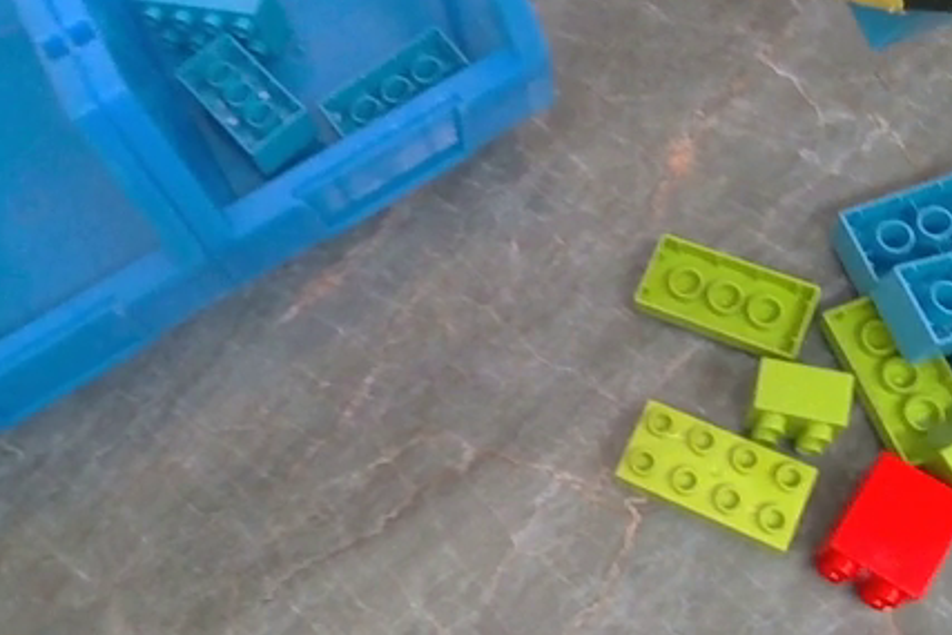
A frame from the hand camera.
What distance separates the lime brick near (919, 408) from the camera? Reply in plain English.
The lime brick near (919, 408) has a depth from the camera of 31.8 centimetres.

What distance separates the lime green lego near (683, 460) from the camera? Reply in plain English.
The lime green lego near (683, 460) has a depth from the camera of 31.5 centimetres.

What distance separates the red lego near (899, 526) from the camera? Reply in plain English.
The red lego near (899, 526) has a depth from the camera of 28.4 centimetres.

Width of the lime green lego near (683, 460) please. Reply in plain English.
A gripper closing on the lime green lego near (683, 460) needs an opening of about 3.1 centimetres.

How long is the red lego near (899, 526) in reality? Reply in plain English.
Based on the photo, the length of the red lego near (899, 526) is estimated at 4.8 centimetres.

